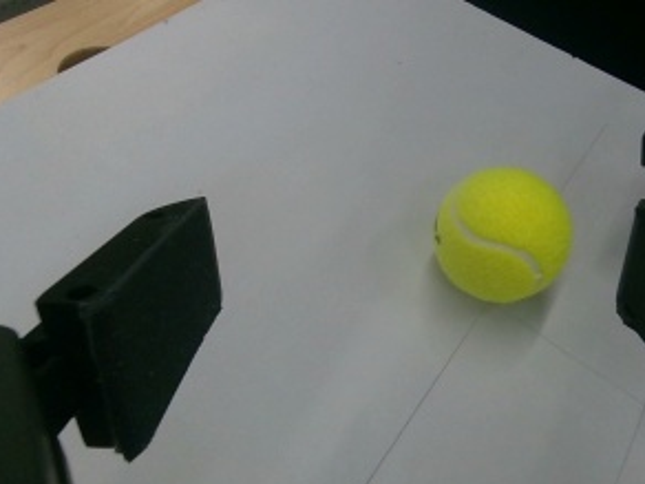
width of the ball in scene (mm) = 62
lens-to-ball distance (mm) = 210
